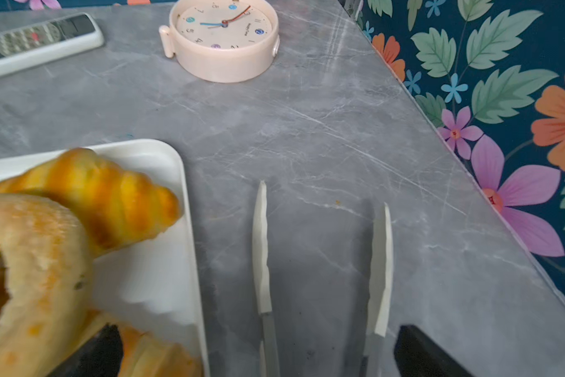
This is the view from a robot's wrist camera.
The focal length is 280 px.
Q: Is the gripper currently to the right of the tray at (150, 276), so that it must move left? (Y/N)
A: Y
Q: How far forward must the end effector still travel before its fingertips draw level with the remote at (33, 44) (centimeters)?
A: 27.5
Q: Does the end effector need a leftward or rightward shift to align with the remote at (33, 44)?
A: left
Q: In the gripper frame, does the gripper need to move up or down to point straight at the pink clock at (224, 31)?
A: up
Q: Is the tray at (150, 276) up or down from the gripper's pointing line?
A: down
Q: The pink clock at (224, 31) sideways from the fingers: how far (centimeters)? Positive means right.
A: -3.3
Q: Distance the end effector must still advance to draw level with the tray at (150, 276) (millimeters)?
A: 88
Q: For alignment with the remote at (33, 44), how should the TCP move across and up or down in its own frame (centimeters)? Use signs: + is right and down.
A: -24.0, -7.4
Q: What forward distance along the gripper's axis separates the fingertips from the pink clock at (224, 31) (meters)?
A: 0.290
